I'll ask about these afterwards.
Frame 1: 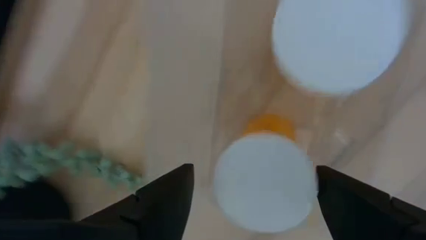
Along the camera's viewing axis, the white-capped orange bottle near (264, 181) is 7.0 cm out.
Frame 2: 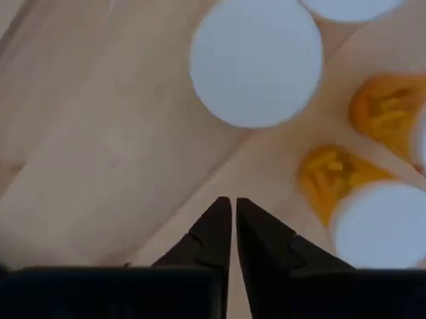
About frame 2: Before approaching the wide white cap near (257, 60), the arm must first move 0.4 cm right and 5.5 cm up.
